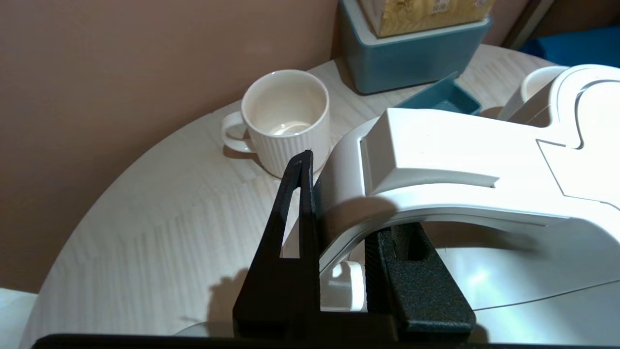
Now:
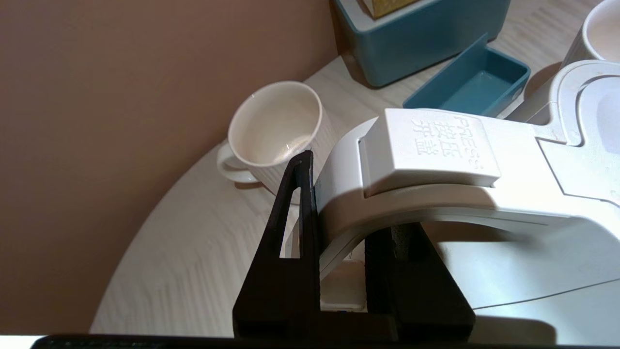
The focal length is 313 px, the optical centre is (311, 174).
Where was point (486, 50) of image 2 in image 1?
[452, 84]
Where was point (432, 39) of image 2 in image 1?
[415, 65]
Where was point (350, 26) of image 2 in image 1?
[357, 39]
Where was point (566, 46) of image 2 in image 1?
[506, 95]
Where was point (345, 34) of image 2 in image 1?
[343, 43]
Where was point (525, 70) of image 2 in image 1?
[478, 106]
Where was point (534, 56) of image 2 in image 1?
[483, 98]
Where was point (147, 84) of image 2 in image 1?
[167, 40]
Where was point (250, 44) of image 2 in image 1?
[265, 29]
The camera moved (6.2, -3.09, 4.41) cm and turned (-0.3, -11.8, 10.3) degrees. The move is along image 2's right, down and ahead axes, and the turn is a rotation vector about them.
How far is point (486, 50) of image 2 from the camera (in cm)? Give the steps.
In image 1: (452, 84)
Lens distortion: small
Without the rotation = (452, 84) rotated by (0.3, 11.8, -10.3) degrees = (517, 38)
Parallax in x = 517 - 486 = 31 px
Pixels from centre = 517 - 311 = 206 px
Depth = (focal length * move right - pixels from centre * move ahead) / parallax = (313 * 6.2 - 206 * 4.41) / 31 = (1940.6 - 908.46) / 31 = 1032.14 / 31 = 33.3 cm
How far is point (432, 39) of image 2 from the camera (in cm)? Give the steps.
In image 1: (415, 65)
Lens distortion: small
Without the rotation = (415, 65) rotated by (0.3, 11.8, -10.3) degrees = (469, 29)
Parallax in x = 469 - 432 = 37 px
Pixels from centre = 469 - 311 = 158 px
Depth = (focal length * move right - pixels from centre * move ahead) / parallax = (313 * 6.2 - 158 * 4.41) / 37 = (1940.6 - 696.78) / 37 = 1243.82 / 37 = 33.6 cm
